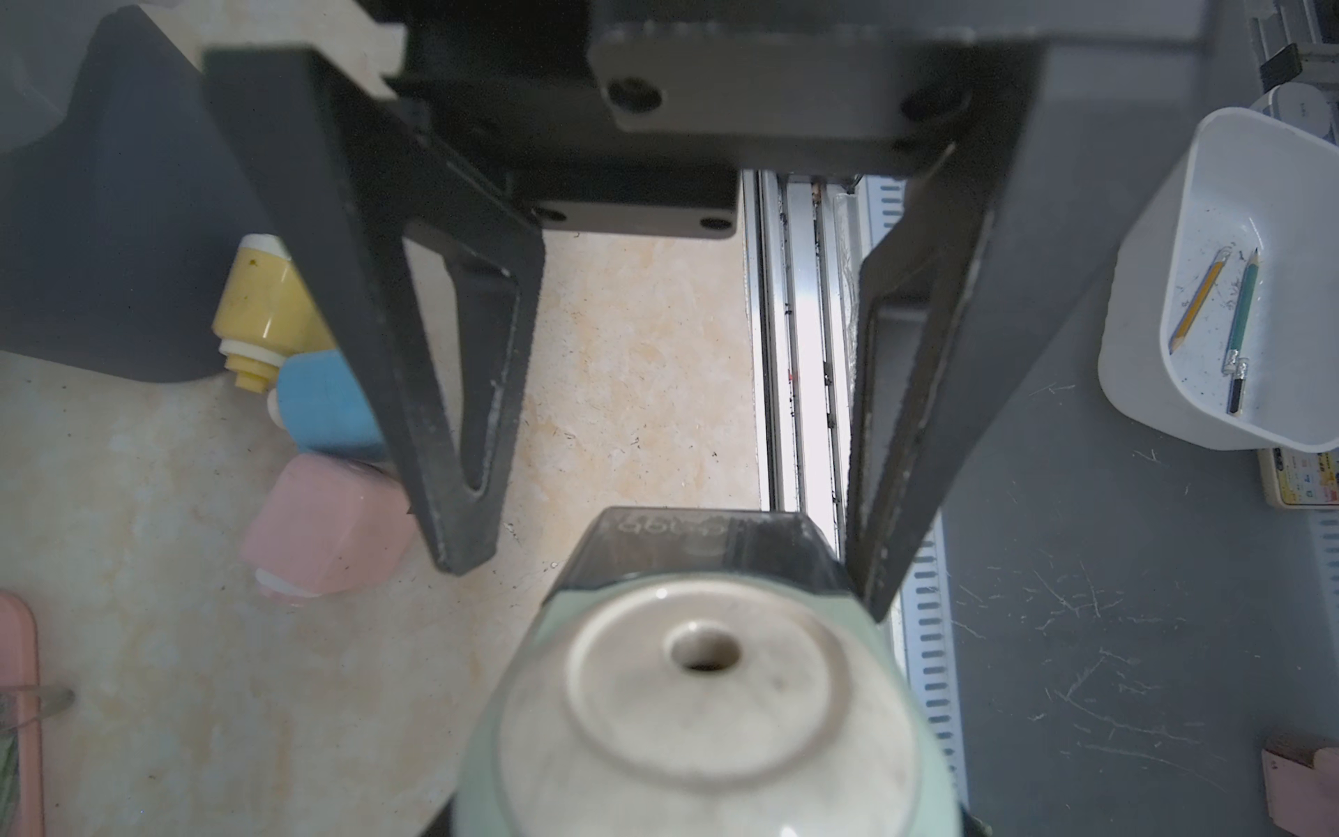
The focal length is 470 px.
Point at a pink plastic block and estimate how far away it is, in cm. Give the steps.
Pixel: (328, 538)
Opposite edges: (266, 499), (392, 573)
Size in the image = √((392 − 266)² + (573 − 499)²) = 146 px
Actual size ≈ 8.4 cm
Depth = focal length × actual size / size in the image = 470 × 8.4 / 146 = 27.0 cm
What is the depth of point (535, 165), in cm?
10.1
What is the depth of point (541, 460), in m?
0.350
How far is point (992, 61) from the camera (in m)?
0.053
